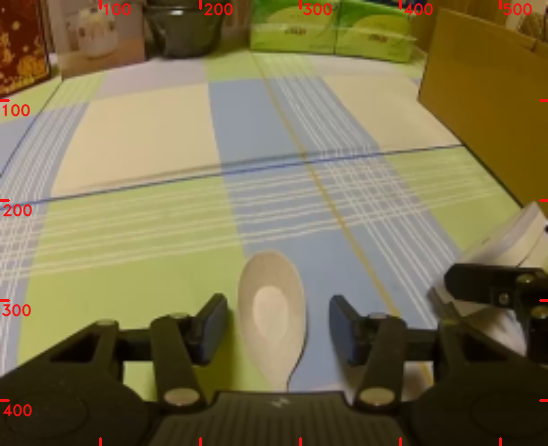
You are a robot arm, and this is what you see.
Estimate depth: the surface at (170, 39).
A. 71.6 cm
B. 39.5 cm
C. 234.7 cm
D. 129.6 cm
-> B
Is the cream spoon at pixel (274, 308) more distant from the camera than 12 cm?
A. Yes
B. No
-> A
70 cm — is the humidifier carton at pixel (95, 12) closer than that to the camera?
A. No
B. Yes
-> B
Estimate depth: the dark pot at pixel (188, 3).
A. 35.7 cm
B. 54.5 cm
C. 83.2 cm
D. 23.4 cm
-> A
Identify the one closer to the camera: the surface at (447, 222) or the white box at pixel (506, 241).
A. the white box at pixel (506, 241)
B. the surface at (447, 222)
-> A
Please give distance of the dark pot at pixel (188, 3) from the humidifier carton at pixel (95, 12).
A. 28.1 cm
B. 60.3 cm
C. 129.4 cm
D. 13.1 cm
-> D
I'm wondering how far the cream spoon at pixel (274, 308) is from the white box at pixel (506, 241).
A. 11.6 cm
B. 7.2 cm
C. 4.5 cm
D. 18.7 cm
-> A
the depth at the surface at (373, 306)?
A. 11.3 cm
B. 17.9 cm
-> B
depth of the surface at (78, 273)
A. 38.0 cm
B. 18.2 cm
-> B
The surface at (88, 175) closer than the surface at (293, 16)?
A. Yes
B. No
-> A
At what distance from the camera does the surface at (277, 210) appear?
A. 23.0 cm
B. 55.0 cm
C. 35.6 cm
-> A
